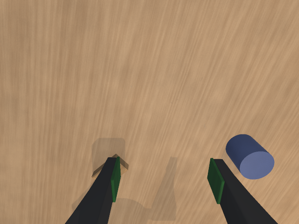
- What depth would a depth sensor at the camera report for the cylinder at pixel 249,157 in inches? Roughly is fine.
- 7 inches.
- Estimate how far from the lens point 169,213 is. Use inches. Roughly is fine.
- 10 inches.
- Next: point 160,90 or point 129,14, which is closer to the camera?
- Point 129,14.
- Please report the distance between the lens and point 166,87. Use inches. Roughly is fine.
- 7 inches.
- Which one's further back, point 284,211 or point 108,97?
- Point 284,211.
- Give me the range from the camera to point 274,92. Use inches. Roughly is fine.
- 7 inches.
